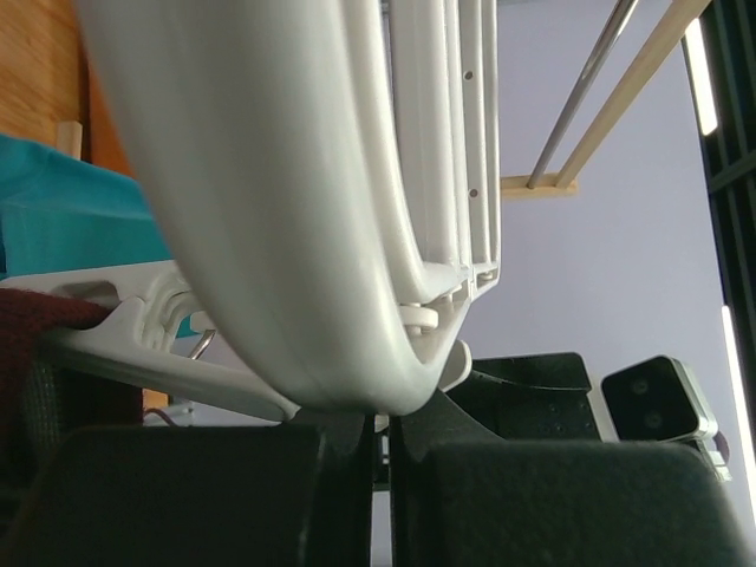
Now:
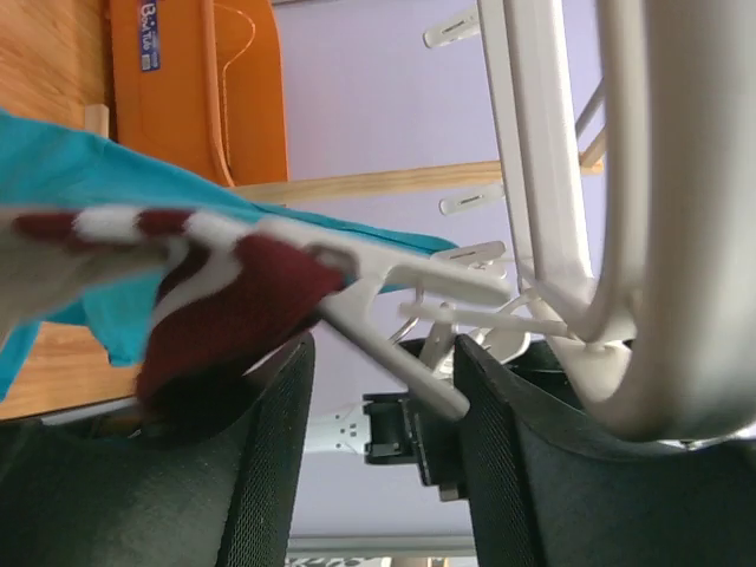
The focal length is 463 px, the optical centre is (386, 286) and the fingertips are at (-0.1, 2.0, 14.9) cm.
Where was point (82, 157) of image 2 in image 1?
[22, 167]
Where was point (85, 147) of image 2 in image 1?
[27, 156]
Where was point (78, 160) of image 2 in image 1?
[18, 170]
